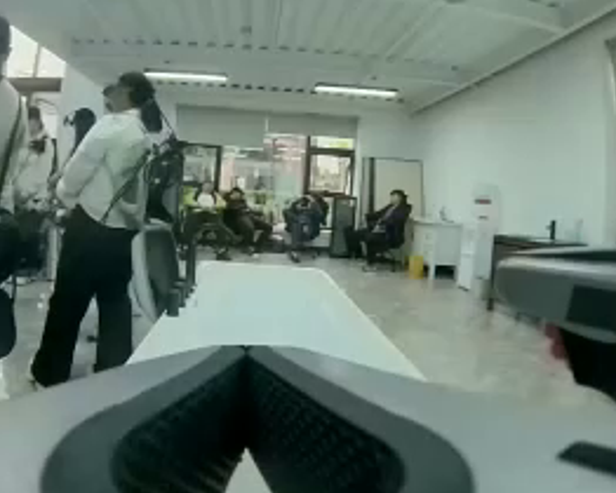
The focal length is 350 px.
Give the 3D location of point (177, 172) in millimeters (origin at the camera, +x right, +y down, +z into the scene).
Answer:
(-591, -327, 1514)

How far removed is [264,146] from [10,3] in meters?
3.913

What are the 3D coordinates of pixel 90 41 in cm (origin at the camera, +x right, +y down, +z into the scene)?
(-288.0, -269.7, 363.4)

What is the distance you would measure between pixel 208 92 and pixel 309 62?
169.2 centimetres

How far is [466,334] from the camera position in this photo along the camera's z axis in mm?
2980

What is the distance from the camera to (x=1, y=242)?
35.06 inches

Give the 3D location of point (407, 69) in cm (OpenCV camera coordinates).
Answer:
(142.7, -232.7, 440.8)

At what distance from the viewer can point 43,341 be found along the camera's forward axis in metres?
1.378

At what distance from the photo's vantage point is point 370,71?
14.471ft

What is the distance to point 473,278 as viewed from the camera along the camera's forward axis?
4.442 m

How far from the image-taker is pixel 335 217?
18.398 feet

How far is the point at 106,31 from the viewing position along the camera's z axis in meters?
3.425

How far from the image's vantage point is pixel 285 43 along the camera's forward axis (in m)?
3.973

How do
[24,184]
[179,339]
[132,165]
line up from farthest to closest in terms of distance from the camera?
[24,184] > [132,165] > [179,339]

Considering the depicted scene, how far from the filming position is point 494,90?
166.96 inches

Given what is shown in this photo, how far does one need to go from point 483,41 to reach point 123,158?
4.176 metres

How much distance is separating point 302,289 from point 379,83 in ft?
13.233

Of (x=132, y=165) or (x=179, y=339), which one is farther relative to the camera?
(x=132, y=165)

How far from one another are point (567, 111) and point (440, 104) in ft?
7.905

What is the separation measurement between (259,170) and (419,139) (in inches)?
102.88

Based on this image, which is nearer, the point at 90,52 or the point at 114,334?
the point at 114,334

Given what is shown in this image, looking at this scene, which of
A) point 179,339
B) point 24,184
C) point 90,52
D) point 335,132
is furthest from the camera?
point 335,132

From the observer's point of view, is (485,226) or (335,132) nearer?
(485,226)
